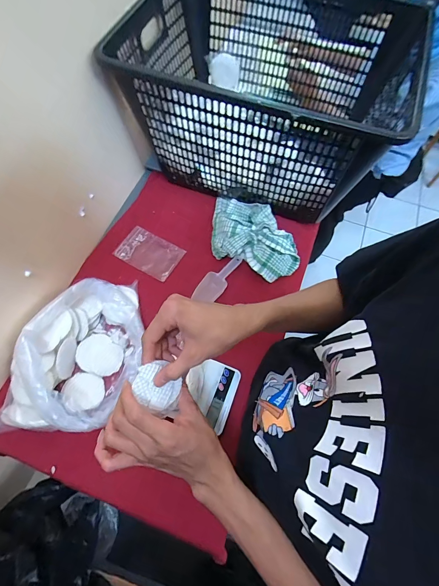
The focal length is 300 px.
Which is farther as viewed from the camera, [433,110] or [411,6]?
[433,110]

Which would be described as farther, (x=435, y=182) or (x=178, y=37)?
(x=435, y=182)

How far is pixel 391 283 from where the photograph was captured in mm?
296

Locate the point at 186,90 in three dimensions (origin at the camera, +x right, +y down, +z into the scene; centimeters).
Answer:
(-5.5, -34.3, 50.0)

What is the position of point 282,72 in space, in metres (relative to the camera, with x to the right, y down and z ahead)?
(0.169, -0.588, 0.788)

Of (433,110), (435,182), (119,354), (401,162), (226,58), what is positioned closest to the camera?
(119,354)

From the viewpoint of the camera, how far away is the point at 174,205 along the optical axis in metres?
0.79

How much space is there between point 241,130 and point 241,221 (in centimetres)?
23.0

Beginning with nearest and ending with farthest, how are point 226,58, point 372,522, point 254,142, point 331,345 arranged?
point 372,522 → point 331,345 → point 254,142 → point 226,58

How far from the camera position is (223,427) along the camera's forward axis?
0.56 m

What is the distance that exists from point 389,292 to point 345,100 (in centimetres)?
71.9

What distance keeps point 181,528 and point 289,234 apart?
0.62 meters

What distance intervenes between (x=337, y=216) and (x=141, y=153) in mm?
898

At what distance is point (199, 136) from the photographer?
0.59 metres

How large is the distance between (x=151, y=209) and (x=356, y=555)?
2.490 ft

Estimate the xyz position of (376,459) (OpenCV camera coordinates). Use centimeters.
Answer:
(12.4, 13.1, 23.3)

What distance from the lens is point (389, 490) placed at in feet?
0.71

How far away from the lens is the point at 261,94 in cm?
85.7

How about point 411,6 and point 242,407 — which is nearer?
point 242,407

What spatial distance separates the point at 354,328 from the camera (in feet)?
1.03

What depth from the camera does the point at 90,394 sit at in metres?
0.56

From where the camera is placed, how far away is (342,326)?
33.9cm

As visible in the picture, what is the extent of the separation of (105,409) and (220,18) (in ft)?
3.10
